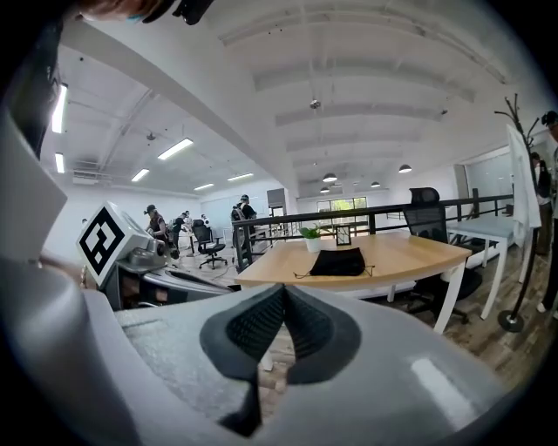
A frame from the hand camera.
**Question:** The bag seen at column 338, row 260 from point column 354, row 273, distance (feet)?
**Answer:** 0.4

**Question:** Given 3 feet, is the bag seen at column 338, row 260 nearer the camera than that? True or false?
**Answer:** true

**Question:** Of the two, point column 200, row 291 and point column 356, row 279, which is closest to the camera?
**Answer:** point column 200, row 291

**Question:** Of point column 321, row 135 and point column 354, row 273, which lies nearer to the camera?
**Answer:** point column 354, row 273

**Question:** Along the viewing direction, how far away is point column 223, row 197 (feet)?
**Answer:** 19.5

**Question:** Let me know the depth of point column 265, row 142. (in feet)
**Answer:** 8.5

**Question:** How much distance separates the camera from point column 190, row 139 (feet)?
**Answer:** 7.3

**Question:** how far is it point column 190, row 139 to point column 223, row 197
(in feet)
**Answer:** 12.7

